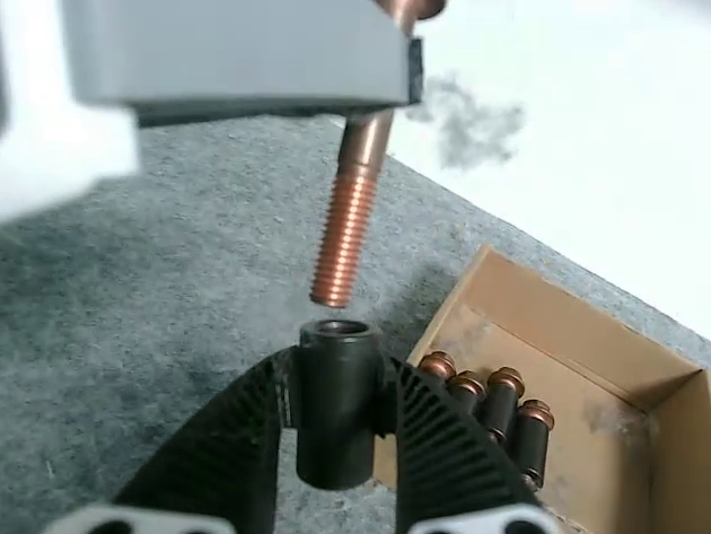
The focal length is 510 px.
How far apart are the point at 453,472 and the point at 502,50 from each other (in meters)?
0.430

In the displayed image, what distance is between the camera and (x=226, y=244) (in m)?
0.327

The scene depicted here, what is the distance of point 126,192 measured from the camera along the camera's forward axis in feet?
1.093

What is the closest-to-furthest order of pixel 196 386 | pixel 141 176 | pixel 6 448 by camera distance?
pixel 6 448 < pixel 196 386 < pixel 141 176

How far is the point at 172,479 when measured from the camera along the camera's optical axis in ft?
0.267

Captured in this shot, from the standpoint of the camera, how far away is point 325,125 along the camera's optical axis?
1.724ft

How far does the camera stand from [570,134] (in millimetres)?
442

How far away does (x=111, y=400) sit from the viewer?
218 mm

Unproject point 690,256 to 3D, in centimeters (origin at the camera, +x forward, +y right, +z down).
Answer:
(44.0, 29.2, -0.9)

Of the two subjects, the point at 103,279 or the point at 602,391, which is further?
the point at 602,391

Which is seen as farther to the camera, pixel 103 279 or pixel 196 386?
pixel 103 279

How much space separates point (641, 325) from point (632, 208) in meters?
0.103

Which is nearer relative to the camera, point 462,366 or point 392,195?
point 462,366

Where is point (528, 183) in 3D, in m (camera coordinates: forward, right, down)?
(0.476, 0.163, -0.079)

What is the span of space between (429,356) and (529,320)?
0.095 m

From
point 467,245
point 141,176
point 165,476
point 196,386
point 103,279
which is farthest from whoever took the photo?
point 467,245

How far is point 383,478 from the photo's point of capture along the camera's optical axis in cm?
22.8

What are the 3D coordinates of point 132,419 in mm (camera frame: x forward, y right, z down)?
(215, -92, 63)

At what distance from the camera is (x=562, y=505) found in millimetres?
256

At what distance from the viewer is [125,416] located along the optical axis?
0.215 meters

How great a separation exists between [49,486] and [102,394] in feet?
0.137

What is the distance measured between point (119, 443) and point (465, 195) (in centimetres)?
39.2

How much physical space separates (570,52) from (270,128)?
0.269 meters
